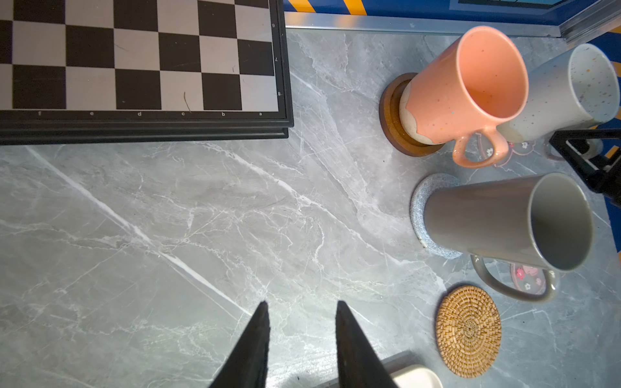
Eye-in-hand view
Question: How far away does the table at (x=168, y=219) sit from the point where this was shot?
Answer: 22.6cm.

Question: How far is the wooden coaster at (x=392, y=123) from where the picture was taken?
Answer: 28.6cm.

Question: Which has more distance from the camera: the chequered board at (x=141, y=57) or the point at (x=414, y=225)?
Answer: The point at (x=414, y=225).

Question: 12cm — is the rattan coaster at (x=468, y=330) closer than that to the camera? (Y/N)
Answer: N.

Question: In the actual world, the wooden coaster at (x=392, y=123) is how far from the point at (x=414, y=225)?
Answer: 12.9cm.

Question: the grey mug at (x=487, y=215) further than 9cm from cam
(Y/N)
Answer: Y.

